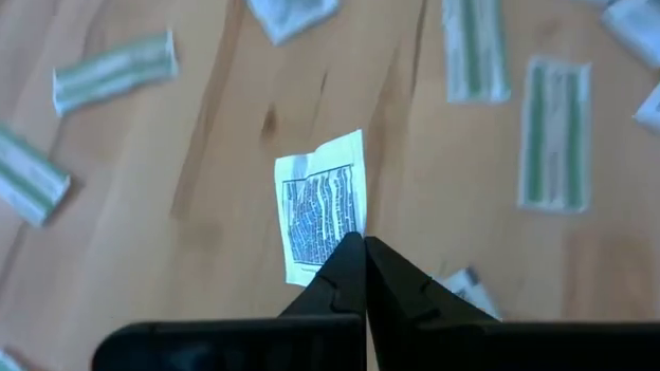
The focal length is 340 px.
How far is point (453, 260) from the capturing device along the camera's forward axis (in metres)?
0.179

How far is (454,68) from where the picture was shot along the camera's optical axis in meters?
0.206

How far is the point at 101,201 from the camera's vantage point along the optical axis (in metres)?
0.212

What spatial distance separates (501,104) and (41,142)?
293mm

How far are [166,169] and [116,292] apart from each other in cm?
7.6

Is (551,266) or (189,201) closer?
(551,266)

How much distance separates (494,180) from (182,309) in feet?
0.613

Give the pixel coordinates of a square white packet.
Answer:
(321,206)

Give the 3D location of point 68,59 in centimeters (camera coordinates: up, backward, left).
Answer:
(8.8, -24.3, 18.4)

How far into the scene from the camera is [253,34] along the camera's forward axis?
0.230 metres

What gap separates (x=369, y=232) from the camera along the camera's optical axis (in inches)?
7.38

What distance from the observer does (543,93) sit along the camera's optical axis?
0.196m

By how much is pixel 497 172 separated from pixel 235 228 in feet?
0.495

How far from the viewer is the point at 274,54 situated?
0.734ft

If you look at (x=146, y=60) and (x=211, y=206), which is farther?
(x=146, y=60)

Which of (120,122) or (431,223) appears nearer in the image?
(431,223)

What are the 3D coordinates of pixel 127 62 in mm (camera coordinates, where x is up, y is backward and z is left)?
(84, -235, 138)

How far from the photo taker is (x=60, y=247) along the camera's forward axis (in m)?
0.207
